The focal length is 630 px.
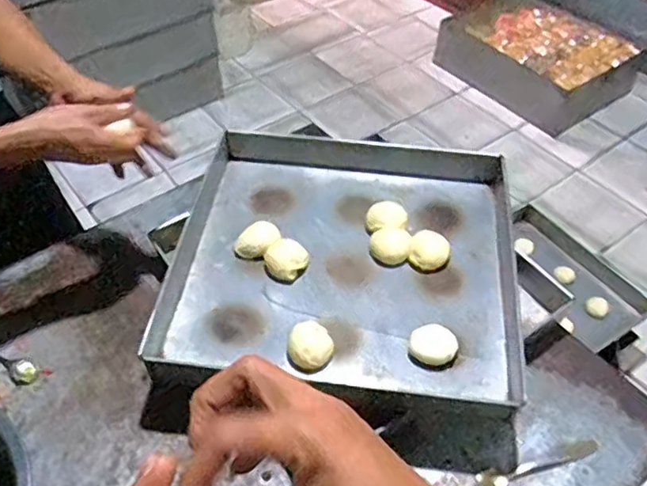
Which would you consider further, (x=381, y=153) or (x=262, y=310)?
(x=381, y=153)

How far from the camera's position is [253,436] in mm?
299

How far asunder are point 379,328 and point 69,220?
2.078 feet

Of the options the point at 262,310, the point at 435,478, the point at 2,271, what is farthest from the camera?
the point at 2,271

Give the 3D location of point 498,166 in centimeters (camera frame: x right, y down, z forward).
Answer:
(27.9, -12.1, 100.0)

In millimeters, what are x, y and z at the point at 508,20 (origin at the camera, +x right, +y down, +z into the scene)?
(784, -942, 2670)

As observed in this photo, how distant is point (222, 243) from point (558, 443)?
0.54m

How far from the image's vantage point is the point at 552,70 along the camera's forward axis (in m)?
2.41

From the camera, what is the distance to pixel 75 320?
2.986 feet

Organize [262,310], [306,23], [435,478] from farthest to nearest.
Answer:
1. [306,23]
2. [262,310]
3. [435,478]

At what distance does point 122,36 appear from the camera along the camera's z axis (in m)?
2.15

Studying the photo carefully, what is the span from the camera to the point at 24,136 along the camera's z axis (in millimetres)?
737

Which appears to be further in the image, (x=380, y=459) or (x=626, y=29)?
(x=626, y=29)

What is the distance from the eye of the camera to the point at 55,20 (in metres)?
1.96

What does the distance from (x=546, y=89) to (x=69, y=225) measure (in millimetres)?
1919

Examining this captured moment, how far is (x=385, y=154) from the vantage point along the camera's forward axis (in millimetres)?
1044

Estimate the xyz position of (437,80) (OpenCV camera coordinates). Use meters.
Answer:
(0.491, -0.703, 2.720)

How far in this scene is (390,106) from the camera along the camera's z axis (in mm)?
2529

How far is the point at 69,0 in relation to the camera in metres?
1.97

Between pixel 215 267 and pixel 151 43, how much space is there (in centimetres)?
157.4

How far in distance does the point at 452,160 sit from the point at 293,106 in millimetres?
1535

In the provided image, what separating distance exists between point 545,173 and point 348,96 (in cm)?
82.7

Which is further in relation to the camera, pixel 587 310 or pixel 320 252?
pixel 587 310
